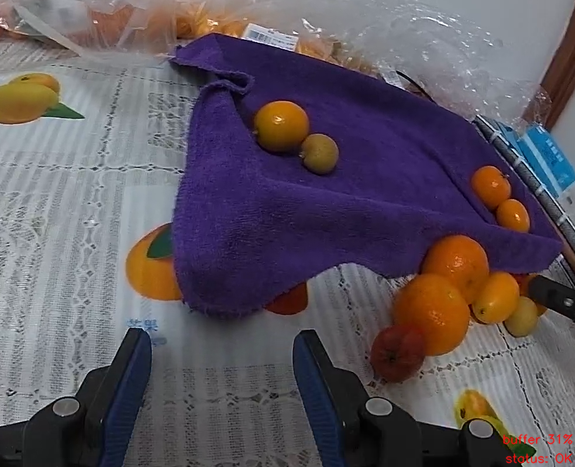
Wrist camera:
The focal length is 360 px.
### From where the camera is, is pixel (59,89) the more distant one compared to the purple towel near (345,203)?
Yes

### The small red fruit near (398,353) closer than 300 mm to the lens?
Yes

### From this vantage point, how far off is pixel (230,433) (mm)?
109 mm

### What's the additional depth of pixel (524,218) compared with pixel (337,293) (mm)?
102 mm

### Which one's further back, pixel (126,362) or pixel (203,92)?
Pixel (203,92)

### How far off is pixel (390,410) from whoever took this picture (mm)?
77 mm

